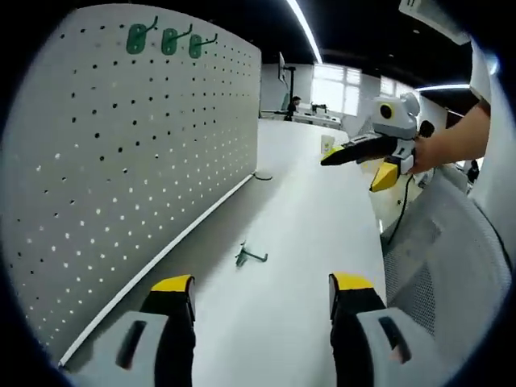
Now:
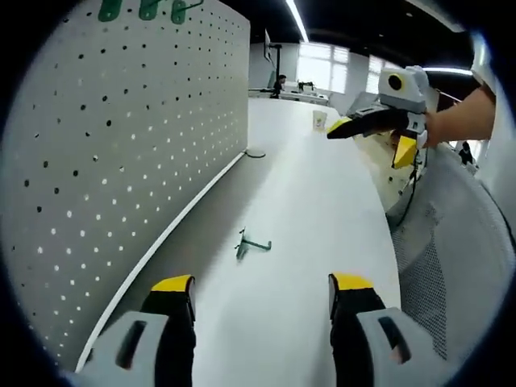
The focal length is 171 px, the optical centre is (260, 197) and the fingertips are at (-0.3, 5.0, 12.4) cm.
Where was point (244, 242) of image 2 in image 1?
[243, 252]
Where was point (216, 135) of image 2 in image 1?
[227, 158]
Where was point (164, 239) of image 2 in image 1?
[165, 254]
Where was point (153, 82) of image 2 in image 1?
[173, 111]
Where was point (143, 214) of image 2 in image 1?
[147, 230]
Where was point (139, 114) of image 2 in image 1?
[160, 138]
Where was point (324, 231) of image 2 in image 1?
[319, 247]
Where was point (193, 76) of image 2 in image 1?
[208, 105]
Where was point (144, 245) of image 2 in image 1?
[146, 258]
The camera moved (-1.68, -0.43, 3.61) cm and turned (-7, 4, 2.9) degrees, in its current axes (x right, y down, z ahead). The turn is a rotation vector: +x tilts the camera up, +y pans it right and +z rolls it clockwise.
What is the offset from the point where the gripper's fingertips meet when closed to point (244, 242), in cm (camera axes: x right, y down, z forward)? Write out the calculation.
In image 1: (243, 252)
Lens distortion: too large to triangulate
Estimated depth: about 21.8 cm
Right of the camera: about -2.1 cm
Down from the camera: about 5.9 cm
Offset = (right, down, depth) - fingertips = (-2.1, 5.9, 21.8) - (-0.3, 5.0, 12.4) = (-1.8, 0.9, 9.4) cm
If I closed now, would that point be between the fingertips? no
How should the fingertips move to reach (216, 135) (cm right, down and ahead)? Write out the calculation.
In image 1: (227, 158)
Lens distortion: small
With the camera's turn undone = (227, 158) rotated by (7, -4, -2.9) degrees = (210, 137)
Parallax in x = 210 - 216 = -6 px, too small to triangulate
Estimated depth: about 30.1 cm
Right of the camera: about -8.3 cm
Down from the camera: about -11.8 cm
Offset = (right, down, depth) - fingertips = (-8.3, -11.8, 30.1) - (-0.3, 5.0, 12.4) = (-8.0, -16.8, 17.7) cm
If I closed now, would that point be between the fingertips? no
